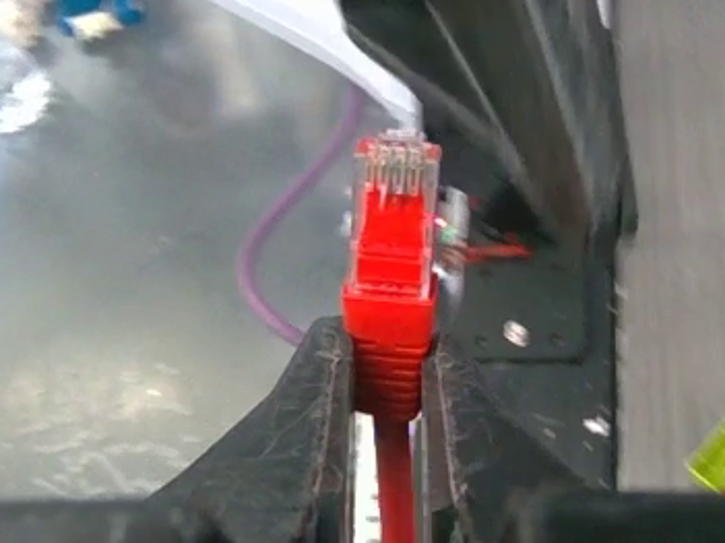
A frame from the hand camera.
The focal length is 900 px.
Is the camera more than 1000 mm away from point (118, 302)?
no
Depth-wise, point (265, 236) or the plug at (395, 217): which comes first?
the plug at (395, 217)
From where this photo was taken, how far away is point (614, 333)? Give it in mm.
roughly 462 mm
How far is point (608, 374) from where the picture was taken? Give it in mm.
roughly 449 mm
How do point (542, 7) and point (275, 246) compare, which is closer to the camera?
point (542, 7)
How far is point (383, 316) from me, looking through this camera? Give it in mm.
roughly 125 mm
